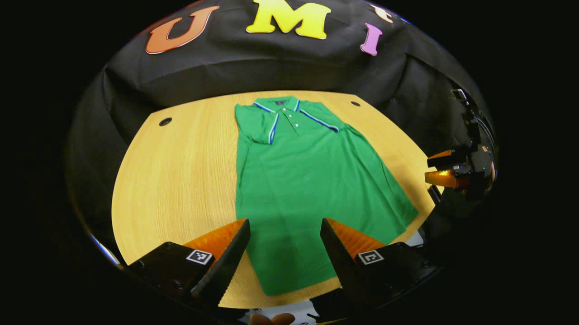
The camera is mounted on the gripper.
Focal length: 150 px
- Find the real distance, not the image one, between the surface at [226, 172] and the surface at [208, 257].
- roughly 0.204 m
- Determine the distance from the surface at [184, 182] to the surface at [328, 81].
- roughly 0.757 m
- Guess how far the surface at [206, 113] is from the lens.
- roughly 0.385 m
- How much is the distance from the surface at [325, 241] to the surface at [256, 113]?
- roughly 0.394 m
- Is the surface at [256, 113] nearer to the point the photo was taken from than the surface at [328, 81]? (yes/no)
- yes
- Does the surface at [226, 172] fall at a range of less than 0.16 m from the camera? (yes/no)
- no
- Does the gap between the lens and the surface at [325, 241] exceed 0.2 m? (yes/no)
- no
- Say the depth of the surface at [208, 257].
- roughly 0.062 m
